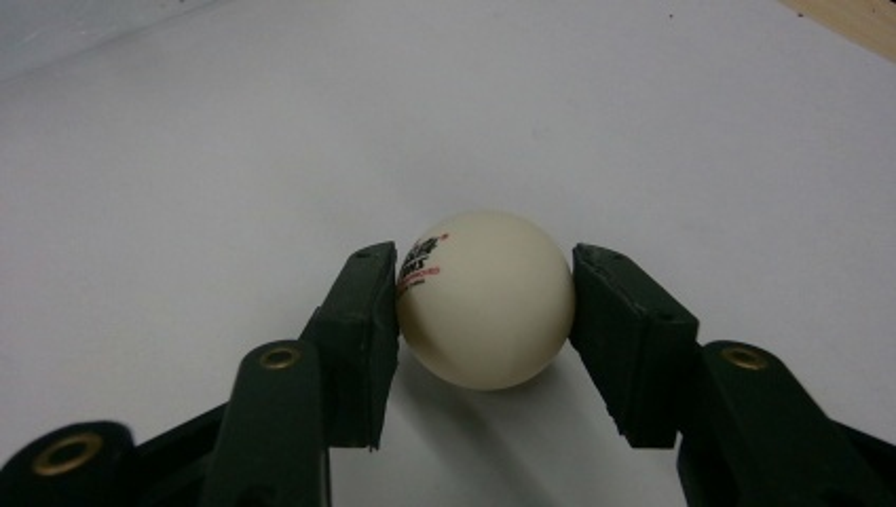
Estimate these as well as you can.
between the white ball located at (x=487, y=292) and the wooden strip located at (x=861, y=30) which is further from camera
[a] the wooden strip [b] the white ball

a

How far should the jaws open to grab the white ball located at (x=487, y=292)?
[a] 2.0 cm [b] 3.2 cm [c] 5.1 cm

b

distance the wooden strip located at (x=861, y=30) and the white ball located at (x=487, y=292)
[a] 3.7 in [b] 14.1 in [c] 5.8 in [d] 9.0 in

d

